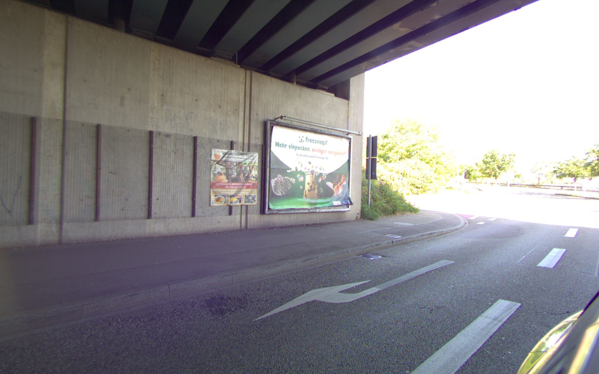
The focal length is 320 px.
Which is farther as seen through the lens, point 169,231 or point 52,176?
point 169,231

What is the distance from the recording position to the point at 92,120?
6.58 m

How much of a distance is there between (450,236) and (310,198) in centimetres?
466

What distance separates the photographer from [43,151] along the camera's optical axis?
611 cm

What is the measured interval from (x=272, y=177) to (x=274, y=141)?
3.54ft

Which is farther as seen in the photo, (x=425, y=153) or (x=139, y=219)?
(x=425, y=153)

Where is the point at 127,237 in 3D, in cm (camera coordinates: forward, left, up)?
(708, 387, -108)

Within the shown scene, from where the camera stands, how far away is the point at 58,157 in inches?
248

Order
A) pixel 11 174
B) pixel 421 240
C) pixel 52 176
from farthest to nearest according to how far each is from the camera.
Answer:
1. pixel 421 240
2. pixel 52 176
3. pixel 11 174

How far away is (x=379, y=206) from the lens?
14.1 m

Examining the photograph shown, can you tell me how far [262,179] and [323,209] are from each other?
8.58 ft

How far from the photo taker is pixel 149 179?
737 centimetres

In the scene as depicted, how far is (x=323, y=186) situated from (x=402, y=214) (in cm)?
563

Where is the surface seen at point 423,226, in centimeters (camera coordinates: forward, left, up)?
(1100, -432, -133)

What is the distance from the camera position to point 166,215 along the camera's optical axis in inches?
302

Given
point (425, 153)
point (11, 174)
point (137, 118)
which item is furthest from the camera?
point (425, 153)

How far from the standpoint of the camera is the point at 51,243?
20.4 feet

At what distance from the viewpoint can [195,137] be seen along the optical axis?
8.06 m

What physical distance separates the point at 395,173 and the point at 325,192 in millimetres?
39762

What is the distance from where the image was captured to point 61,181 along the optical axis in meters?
6.33

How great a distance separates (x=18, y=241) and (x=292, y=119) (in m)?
6.77

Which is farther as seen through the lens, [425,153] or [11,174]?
[425,153]

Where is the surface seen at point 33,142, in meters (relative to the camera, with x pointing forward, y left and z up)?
(6.00, 5.10, 0.82)
